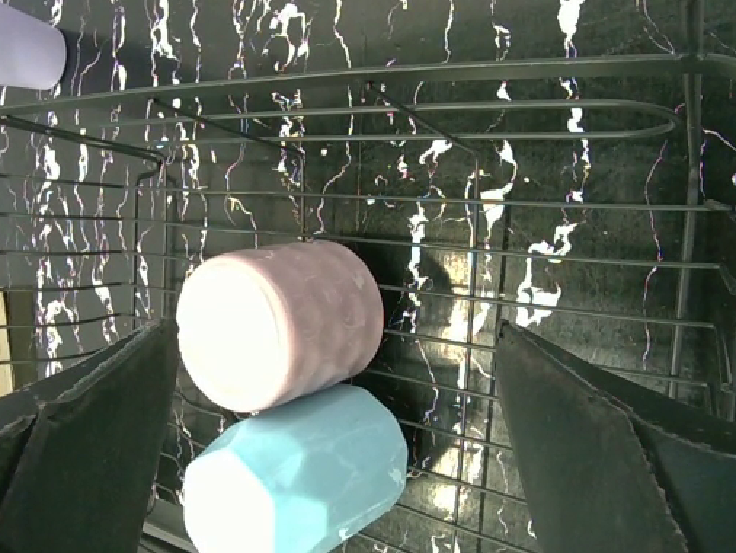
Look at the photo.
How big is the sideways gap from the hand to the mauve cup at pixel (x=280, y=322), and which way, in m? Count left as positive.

+0.026

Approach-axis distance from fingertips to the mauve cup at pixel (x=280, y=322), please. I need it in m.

0.071

